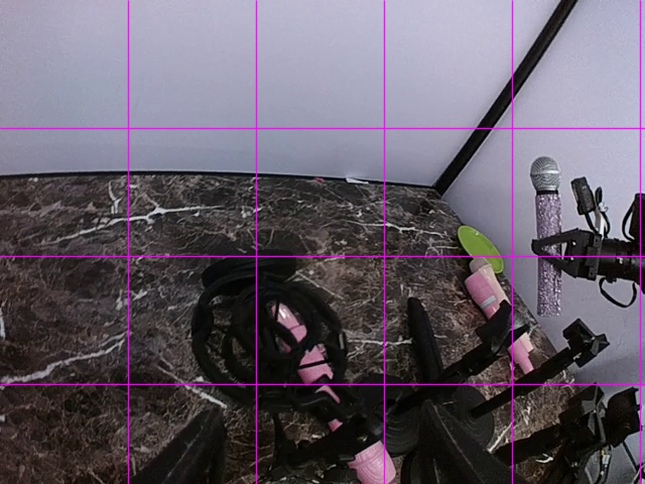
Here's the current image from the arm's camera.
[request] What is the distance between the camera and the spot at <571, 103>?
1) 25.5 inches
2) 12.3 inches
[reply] 1) 25.5 inches
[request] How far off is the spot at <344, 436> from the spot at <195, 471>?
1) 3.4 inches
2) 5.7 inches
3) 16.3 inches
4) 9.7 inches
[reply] 2) 5.7 inches
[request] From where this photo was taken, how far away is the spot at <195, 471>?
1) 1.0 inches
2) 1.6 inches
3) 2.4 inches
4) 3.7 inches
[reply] 3) 2.4 inches
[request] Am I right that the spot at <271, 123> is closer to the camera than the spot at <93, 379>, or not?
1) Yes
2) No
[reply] 2) No
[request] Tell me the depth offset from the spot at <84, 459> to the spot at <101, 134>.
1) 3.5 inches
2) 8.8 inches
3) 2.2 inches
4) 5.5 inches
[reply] 2) 8.8 inches
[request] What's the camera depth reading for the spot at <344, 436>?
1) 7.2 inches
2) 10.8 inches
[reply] 1) 7.2 inches
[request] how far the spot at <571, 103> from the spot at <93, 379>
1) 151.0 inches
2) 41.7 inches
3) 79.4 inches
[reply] 2) 41.7 inches
